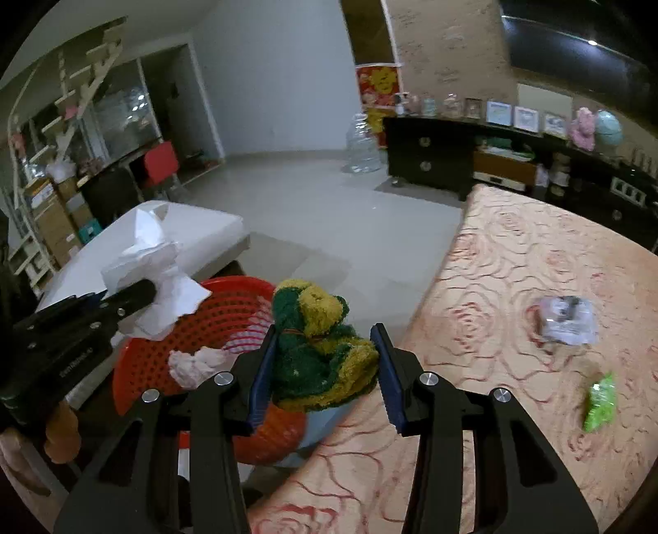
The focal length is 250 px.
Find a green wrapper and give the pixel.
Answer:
(600, 403)

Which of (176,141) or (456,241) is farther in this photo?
(176,141)

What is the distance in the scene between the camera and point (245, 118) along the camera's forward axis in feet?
8.110

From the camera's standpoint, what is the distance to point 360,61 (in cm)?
134.5

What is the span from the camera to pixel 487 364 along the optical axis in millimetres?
200

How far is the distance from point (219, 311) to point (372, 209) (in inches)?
43.94

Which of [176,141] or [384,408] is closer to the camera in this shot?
[384,408]

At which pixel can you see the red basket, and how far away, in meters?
(164, 362), 0.258 meters

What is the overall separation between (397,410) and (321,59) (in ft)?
7.423

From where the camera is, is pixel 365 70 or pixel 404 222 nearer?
pixel 404 222

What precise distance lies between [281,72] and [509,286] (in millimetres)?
2504

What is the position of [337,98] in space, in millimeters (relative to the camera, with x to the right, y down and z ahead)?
(83, -1390, 1711)

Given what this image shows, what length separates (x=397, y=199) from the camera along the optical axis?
1331 millimetres

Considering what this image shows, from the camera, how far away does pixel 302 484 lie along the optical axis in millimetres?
152

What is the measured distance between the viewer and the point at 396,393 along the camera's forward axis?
0.073 metres

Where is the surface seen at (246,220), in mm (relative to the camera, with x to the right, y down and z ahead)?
(-494, -312, 1501)

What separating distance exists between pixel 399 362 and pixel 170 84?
4.922 metres

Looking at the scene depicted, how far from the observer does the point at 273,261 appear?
1104mm

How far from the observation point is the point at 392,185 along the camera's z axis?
1467 millimetres

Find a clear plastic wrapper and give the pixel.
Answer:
(567, 318)

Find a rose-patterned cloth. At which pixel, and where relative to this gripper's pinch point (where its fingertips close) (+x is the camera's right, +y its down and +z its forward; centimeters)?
(513,267), offset (26.1, -4.1, 15.6)
